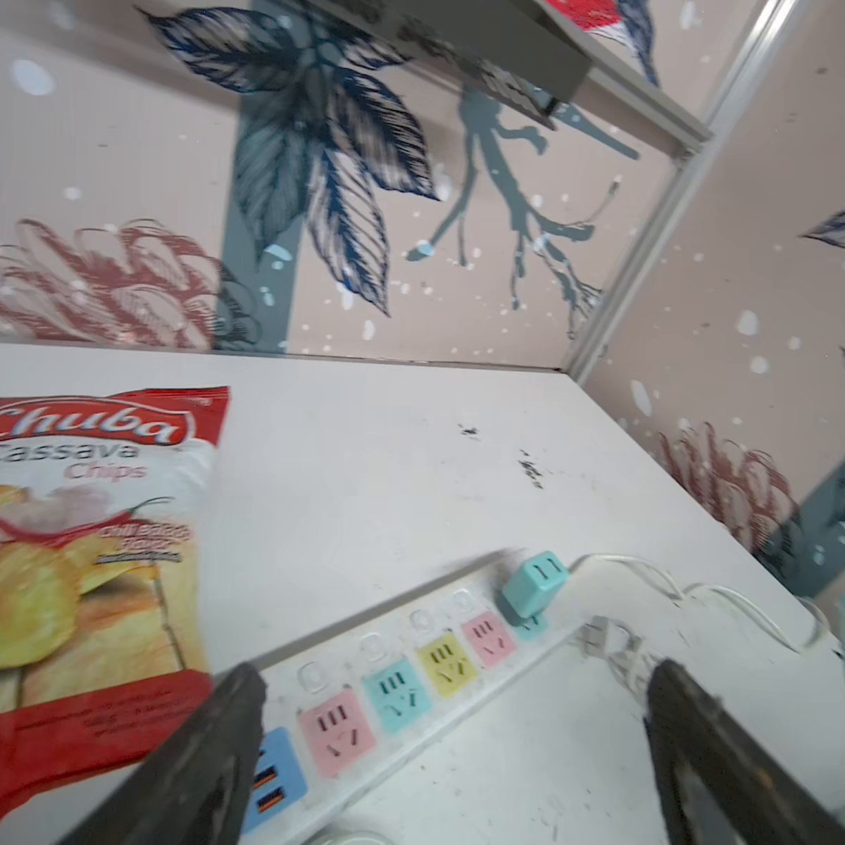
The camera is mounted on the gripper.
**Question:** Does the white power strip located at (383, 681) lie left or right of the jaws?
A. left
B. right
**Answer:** A. left

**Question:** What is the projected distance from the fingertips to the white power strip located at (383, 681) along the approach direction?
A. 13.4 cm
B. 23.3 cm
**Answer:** A. 13.4 cm

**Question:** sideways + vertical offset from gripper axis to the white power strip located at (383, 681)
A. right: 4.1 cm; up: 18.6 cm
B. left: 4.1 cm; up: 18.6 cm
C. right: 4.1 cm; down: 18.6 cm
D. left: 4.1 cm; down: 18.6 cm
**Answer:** D. left: 4.1 cm; down: 18.6 cm

